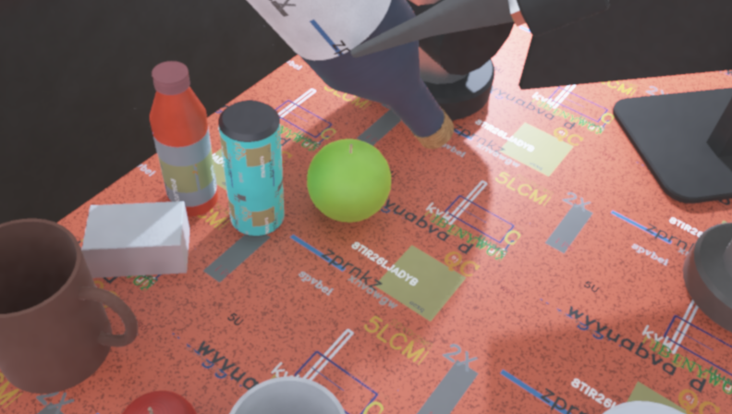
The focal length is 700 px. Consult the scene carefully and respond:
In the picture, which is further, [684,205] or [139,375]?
[684,205]

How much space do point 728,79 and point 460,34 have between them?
1.347 feet

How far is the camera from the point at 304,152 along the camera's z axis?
2.537ft

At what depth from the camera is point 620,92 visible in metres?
0.877

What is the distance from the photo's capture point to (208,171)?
67.5cm

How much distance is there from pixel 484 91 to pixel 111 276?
452mm

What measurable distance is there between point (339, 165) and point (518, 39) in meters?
0.407

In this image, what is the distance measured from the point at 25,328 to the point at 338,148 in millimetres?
310

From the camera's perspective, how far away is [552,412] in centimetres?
58.6

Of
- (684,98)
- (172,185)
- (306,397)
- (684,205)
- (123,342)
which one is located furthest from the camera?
(684,98)

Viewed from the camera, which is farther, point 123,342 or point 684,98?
point 684,98

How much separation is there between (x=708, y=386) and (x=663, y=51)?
318 millimetres

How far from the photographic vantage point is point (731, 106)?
0.762 meters

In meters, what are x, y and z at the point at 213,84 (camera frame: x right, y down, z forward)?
(-0.242, -0.194, 1.115)

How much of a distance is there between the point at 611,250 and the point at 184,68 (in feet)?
1.461

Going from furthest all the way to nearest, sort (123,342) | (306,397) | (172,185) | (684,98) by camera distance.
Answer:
(684,98) → (172,185) → (123,342) → (306,397)

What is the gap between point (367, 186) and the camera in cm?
66.0

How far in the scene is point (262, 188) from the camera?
639mm

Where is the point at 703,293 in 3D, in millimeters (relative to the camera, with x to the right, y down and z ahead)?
(312, 80, 650)

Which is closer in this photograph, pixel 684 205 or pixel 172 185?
pixel 172 185

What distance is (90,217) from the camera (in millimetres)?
640

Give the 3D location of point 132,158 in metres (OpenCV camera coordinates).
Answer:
(-0.346, -0.072, 1.046)

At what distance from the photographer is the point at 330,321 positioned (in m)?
0.632
